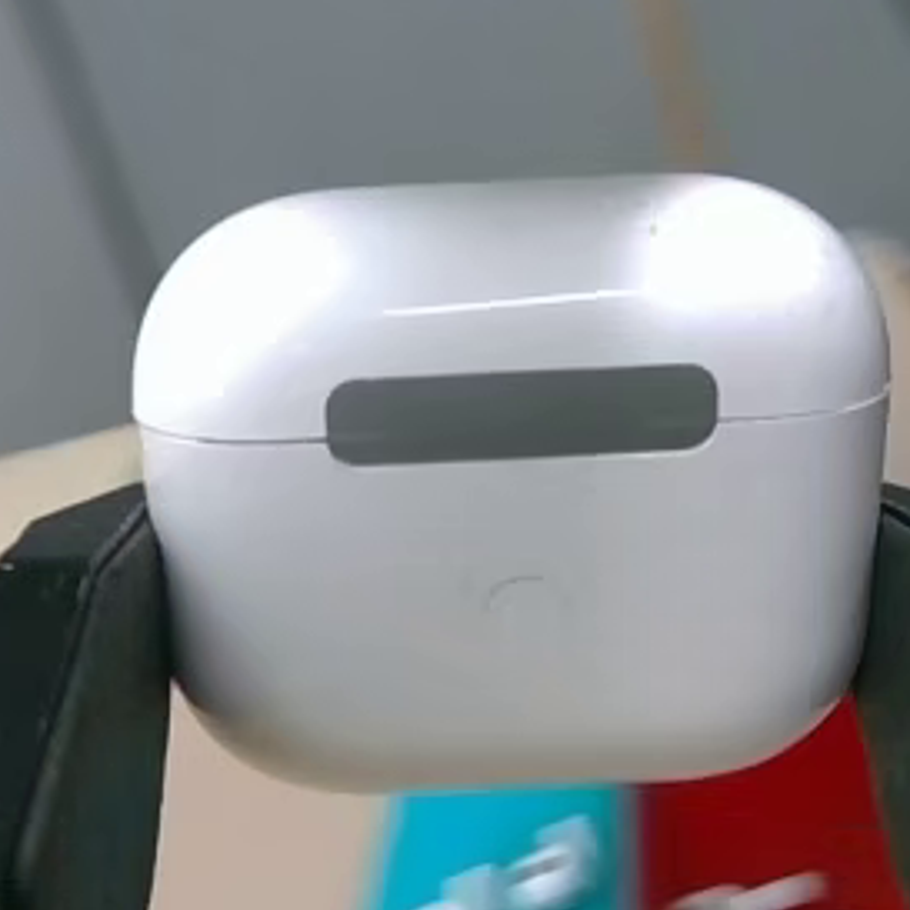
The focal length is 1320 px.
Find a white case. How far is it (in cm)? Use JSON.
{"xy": [511, 458], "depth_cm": 8.7}
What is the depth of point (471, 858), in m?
0.332
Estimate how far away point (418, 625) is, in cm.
9.0
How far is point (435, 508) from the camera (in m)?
0.088
